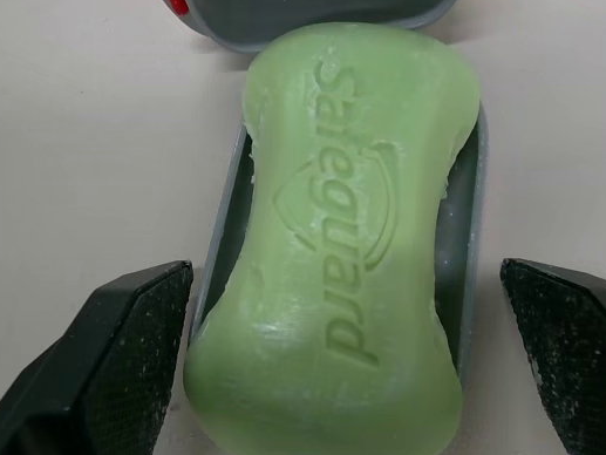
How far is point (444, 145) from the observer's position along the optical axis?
9.0 cm

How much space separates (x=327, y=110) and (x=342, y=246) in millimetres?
27

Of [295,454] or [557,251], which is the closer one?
[295,454]

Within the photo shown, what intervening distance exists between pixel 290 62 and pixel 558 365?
7.5cm

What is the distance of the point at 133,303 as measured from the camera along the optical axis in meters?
0.070

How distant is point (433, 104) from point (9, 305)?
0.359 ft

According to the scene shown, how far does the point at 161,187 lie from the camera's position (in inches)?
4.75

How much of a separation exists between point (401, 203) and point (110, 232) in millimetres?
76

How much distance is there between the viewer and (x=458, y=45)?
0.130 m

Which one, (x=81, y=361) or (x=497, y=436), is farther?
(x=497, y=436)

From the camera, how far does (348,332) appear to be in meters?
0.073

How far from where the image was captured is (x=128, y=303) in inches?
2.74

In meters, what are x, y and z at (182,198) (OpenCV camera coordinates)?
(-0.031, -0.007, 0.119)

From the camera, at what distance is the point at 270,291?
0.078m

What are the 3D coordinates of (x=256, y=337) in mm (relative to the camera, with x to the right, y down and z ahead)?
(-8, 18, 75)

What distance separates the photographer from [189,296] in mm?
97

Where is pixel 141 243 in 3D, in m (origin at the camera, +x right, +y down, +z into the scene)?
(-0.041, 0.004, 0.116)

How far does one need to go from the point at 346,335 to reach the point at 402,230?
0.021 metres

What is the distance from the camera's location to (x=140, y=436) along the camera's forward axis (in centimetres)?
6.9

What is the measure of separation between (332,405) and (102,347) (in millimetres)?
35
